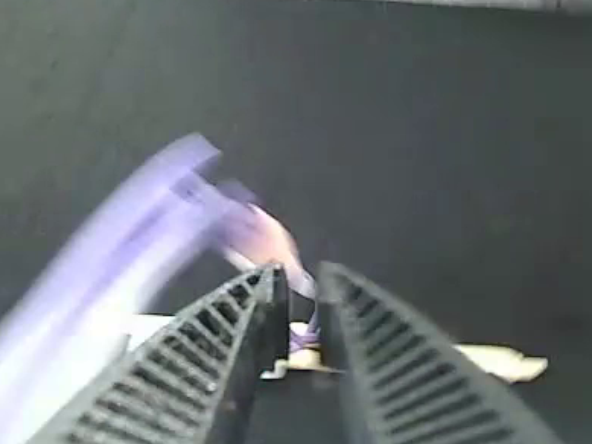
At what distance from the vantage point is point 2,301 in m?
0.449

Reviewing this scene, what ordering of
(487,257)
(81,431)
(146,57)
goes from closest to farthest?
1. (81,431)
2. (487,257)
3. (146,57)

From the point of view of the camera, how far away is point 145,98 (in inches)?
19.54

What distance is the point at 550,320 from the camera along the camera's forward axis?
374 mm

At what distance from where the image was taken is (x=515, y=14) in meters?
0.462

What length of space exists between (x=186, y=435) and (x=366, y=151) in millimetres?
360

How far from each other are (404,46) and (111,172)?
0.219 metres

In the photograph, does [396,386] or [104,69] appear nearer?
[396,386]

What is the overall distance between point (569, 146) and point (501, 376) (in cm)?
14.7

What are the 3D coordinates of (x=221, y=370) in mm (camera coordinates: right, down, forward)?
(-11, 22, 107)

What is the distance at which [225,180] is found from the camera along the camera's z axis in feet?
1.487

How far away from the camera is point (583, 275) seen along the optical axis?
0.379 meters

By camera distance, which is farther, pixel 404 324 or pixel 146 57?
pixel 146 57

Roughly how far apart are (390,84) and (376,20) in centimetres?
5.8

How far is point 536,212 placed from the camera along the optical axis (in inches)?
15.72

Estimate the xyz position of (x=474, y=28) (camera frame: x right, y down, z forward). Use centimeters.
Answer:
(12.4, -13.5, 46.4)

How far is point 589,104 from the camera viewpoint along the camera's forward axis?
42.1cm

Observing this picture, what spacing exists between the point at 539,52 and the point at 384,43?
10.5 cm

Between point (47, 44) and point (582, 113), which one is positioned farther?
point (47, 44)

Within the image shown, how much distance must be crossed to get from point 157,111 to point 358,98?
0.471 ft

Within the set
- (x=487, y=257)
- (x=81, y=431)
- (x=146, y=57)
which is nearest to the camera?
(x=81, y=431)

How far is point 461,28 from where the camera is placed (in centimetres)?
46.7

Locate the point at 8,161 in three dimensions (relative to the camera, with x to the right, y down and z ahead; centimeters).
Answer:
(-20.2, -4.3, 49.6)
